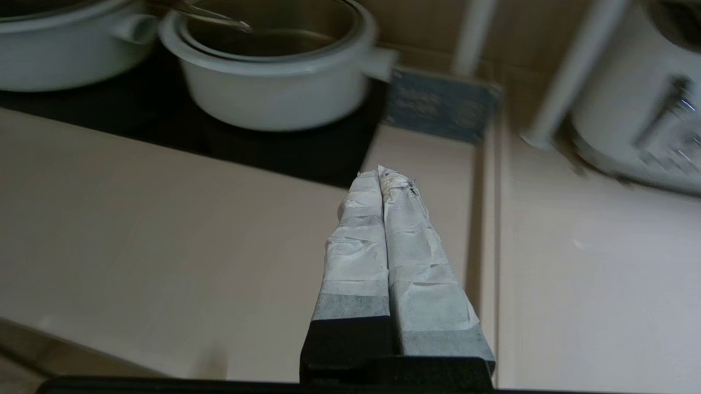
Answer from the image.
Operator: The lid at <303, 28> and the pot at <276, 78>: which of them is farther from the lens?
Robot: lid
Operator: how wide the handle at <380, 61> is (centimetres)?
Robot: 4.3
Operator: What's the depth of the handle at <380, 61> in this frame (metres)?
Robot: 0.506
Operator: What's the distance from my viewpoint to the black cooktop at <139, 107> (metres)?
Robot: 0.545
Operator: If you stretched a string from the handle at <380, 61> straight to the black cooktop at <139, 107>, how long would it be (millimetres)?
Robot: 385
